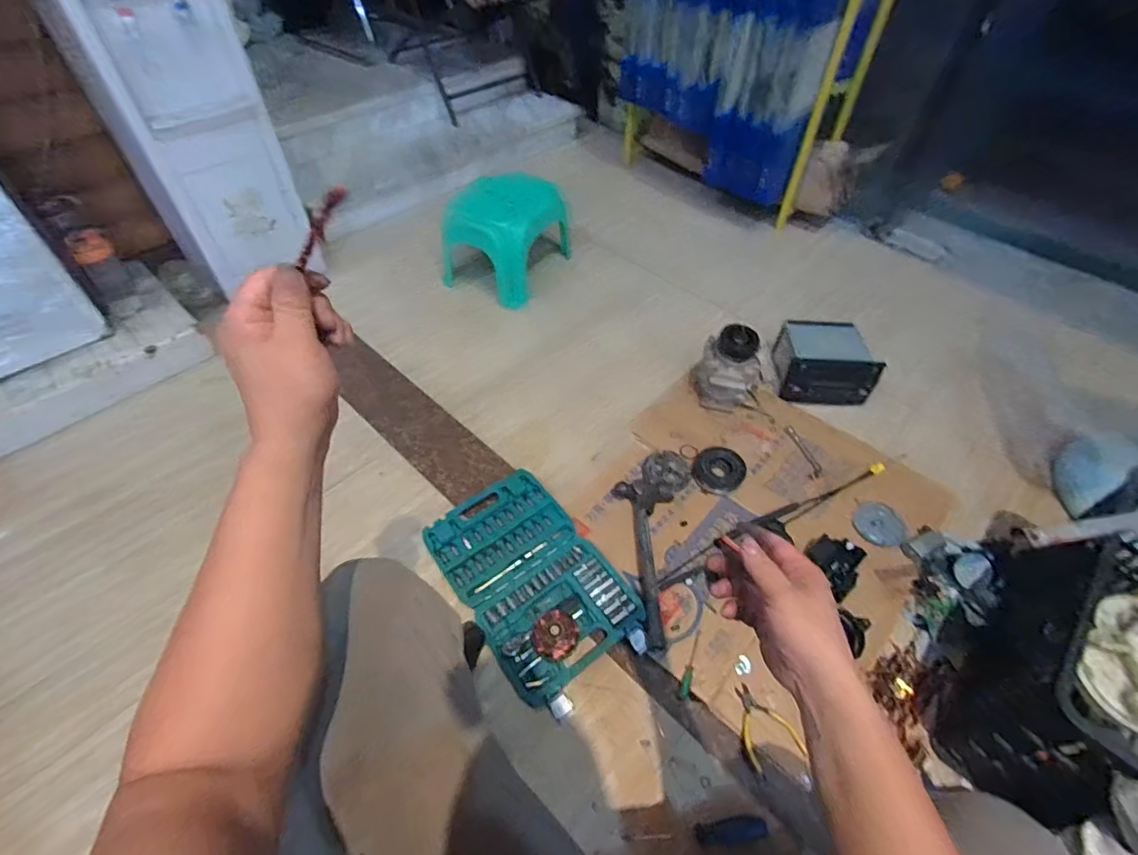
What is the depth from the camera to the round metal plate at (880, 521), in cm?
104.8
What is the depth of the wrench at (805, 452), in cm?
116.0
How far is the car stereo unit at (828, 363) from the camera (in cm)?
127.1
